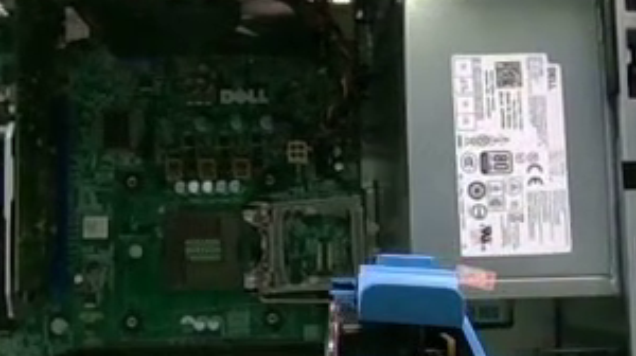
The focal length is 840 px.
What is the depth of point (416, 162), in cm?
31.8
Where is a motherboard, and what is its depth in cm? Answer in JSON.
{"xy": [157, 208], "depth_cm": 45.2}
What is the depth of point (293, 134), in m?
0.46
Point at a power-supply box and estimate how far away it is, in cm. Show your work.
Pixel: (505, 143)
Endpoints: (407, 132), (611, 126)
Size in the image = sqrt((611 - 407)^2 + (132 - 126)^2) = 204 px
Real size: about 7.9 cm
Depth = focal length * real size / size in the image = 840 * 7.9 / 204 = 32.5 cm
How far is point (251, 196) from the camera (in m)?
0.45
